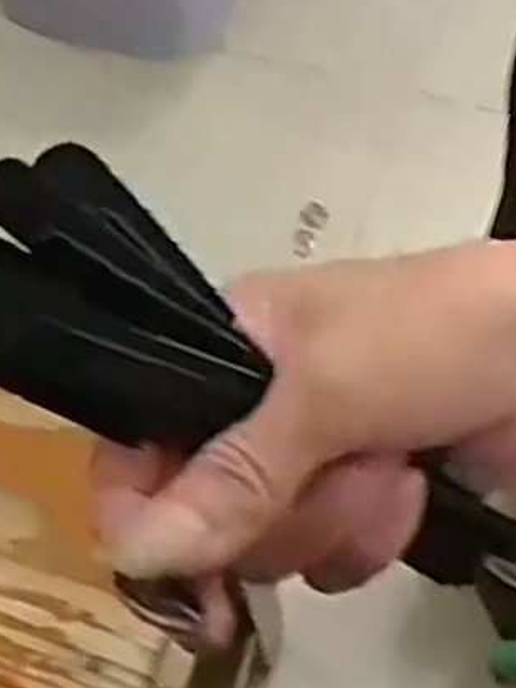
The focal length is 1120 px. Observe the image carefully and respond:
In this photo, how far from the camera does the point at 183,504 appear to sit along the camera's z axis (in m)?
0.238

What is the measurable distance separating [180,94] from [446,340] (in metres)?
0.842

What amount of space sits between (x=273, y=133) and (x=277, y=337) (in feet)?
2.640

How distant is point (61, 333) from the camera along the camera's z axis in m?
0.247

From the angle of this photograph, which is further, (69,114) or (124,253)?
(69,114)

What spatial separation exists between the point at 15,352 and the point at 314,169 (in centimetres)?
82.5

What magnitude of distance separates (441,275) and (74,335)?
0.082 meters

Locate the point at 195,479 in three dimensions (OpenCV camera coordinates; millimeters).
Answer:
(-13, 29, 240)

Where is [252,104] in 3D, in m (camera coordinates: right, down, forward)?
(-0.005, -0.220, 1.025)

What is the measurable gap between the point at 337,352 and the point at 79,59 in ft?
2.848

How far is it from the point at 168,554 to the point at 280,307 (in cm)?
6.3

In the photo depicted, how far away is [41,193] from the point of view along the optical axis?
0.236m

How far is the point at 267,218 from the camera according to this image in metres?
1.092

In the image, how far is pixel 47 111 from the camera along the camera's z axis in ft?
3.514

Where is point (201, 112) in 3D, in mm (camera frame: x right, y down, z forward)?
(-52, -216, 1044)

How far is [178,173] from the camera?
42.71 inches

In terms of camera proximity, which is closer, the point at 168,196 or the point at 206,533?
the point at 206,533

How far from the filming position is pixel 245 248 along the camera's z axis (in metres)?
1.112

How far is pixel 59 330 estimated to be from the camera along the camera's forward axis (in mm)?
246

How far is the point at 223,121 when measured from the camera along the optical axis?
104.3cm
